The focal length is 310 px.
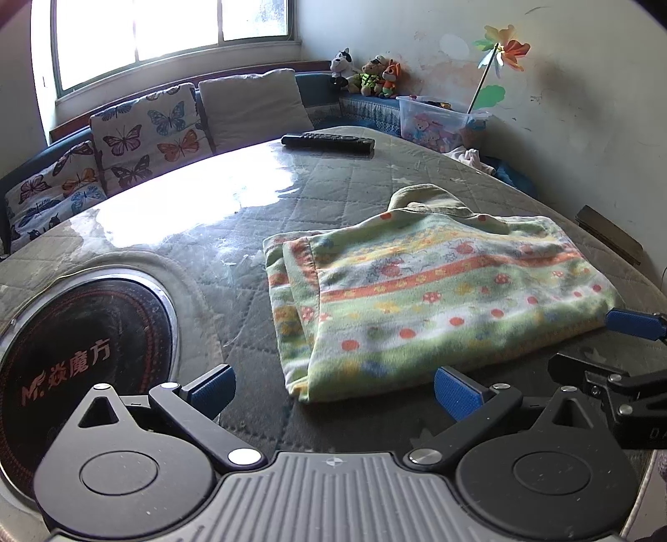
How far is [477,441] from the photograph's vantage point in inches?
2.60

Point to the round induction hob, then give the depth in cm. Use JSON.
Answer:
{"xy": [79, 358], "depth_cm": 18.5}

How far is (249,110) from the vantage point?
1472mm

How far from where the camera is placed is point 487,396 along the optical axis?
0.09 meters

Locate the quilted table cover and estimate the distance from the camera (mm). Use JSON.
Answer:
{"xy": [334, 196], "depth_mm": 358}

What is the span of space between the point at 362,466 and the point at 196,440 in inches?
1.62

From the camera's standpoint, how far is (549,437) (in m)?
0.06

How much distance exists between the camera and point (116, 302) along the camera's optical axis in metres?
0.23

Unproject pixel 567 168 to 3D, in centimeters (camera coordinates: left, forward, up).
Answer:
(-107.0, 104.6, 57.1)

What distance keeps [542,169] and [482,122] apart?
36.9cm

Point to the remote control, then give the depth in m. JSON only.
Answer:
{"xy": [329, 141], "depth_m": 0.486}

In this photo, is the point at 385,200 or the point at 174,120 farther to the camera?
the point at 174,120

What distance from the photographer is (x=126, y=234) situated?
1.010ft

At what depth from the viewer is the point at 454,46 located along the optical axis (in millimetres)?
1172

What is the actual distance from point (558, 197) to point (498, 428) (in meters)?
1.57

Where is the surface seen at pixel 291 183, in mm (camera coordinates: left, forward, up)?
(59, 386, 143)

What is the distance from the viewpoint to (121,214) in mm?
349

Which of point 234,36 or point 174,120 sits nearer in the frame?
point 174,120

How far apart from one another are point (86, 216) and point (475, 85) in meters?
1.71

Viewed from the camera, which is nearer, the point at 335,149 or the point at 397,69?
the point at 335,149
